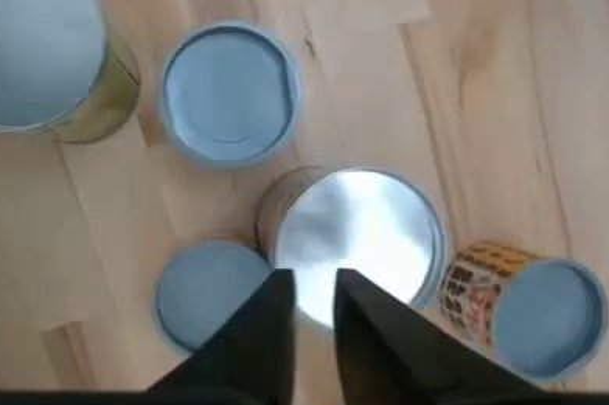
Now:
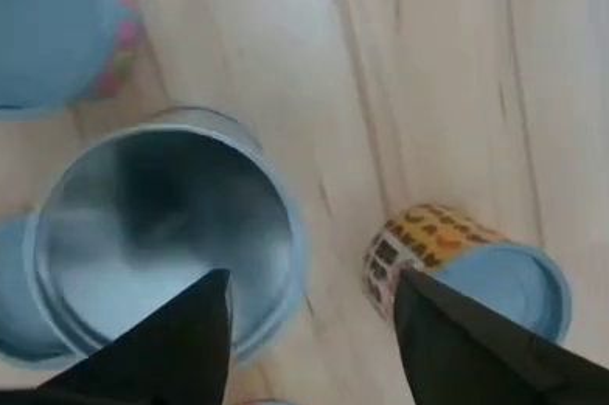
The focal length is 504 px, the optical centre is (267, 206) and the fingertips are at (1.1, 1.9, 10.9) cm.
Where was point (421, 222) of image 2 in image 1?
[486, 251]
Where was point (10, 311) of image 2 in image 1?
[183, 317]
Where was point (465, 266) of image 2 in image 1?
[530, 275]
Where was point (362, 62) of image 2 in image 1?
[436, 134]
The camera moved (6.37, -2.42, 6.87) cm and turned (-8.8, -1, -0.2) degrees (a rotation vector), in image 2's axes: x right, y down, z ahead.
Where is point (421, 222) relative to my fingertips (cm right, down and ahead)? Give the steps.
Same point in image 1: (486, 251)
Lens distortion: small
Corrected for the turn = (486, 251) rotated by (8.8, 1, 0.2) degrees = (496, 174)
Disparity in x = 496 - 421 = 75 px
Pixels from centre = 496 - 267 = 229 px
Depth = (focal length × move right - pixels from centre × move ahead) / disparity = (504 × 6.37 - 229 × 6.87) / 75 = (3210.48 - 1573.23) / 75 = 1637.25 / 75 = 21.8 cm
Right of the camera = (x - centre x) × depth / focal length = (421 - 267) × 21.8 / 504 = 6.7 cm
Down from the camera = (y - centre y) × depth / focal length = (222 - 206) × 21.8 / 504 = 0.7 cm
Offset = (right, down, depth) - fingertips = (6.7, 0.7, 21.8) - (1.1, 1.9, 10.9) = (5.6, -1.2, 10.9) cm
Between the fingers? no
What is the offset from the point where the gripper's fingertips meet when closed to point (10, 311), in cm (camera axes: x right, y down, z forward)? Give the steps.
Same point in image 1: (183, 317)
Lens distortion: small
Corrected for the turn = (183, 317) rotated by (8.8, 1, 0.2) degrees = (193, 237)
Disparity in x = 193 - 10 = 183 px
Pixels from centre = 193 - 267 = -74 px
Depth = (focal length × move right - pixels from centre × move ahead) / disparity = (504 × 6.37 - (-74) × 6.87) / 183 = (3210.48 - (-508.38)) / 183 = 3718.86 / 183 = 20.3 cm
Right of the camera ≈ -10.5 cm
Down from the camera ≈ 4.2 cm
Offset = (right, down, depth) - fingertips = (-10.5, 4.2, 20.3) - (1.1, 1.9, 10.9) = (-11.6, 2.3, 9.4) cm
Between the fingers? no
